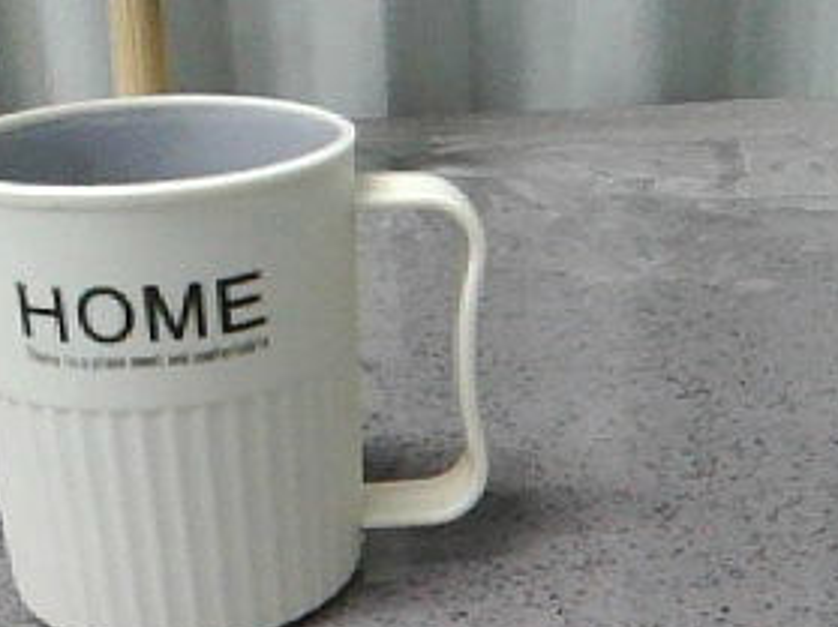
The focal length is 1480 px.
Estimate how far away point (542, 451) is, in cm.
38.5
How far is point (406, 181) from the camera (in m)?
0.299
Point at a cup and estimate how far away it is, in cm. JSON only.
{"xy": [154, 247], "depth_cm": 26.0}
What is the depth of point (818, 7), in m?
0.750
